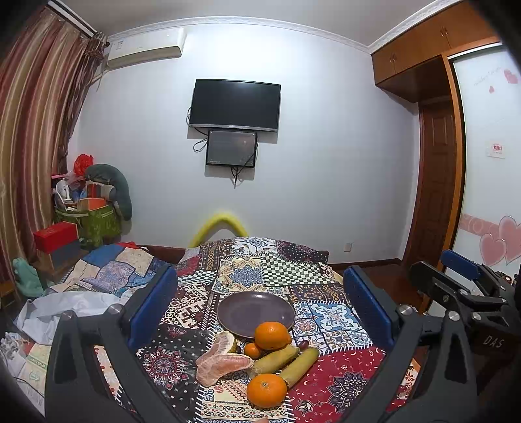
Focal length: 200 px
If a lamp at the camera lit two equally pale objects, which would get less light, the peeled pink pomelo segment seen at x=221, y=363 or the smaller dark screen seen at x=231, y=153?
The smaller dark screen.

Does the peeled pink pomelo segment seen at x=221, y=363 miss out on being the less distant of it and the black flat television seen at x=234, y=106 from the lens?
No.

When painting this scene from back to front, would the curved yellow foam tube seen at x=221, y=218 be painted after the small orange tangerine seen at x=252, y=350?
No.

